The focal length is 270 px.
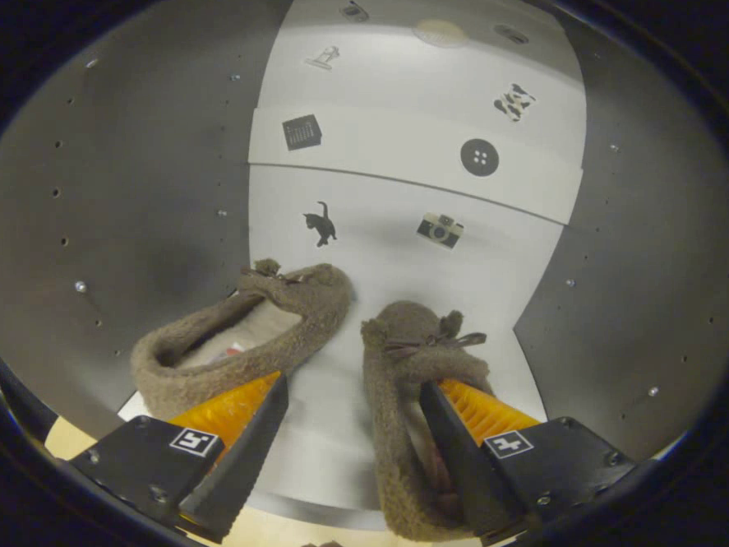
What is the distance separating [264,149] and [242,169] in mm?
33

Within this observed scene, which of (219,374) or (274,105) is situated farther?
(274,105)

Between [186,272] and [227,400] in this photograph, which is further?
[186,272]

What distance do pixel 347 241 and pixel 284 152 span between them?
0.127 m

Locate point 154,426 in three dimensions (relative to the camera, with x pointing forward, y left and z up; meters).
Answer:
(0.058, 0.076, -0.063)

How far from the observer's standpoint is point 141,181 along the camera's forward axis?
0.401 feet

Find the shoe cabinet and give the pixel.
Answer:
(108, 222)

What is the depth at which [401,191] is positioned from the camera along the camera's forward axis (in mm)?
246

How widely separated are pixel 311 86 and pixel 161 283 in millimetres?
250

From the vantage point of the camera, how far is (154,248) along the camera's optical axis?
0.501ft

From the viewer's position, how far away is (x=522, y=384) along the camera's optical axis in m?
0.222

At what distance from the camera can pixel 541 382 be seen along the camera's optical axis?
20.9 cm

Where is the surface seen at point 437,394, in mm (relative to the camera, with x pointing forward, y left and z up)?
(121, -38, -70)

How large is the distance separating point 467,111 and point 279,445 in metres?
0.346

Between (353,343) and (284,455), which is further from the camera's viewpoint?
(353,343)

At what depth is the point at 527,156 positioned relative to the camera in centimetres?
20.5

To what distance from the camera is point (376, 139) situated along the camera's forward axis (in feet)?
0.737

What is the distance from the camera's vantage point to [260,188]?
264 millimetres
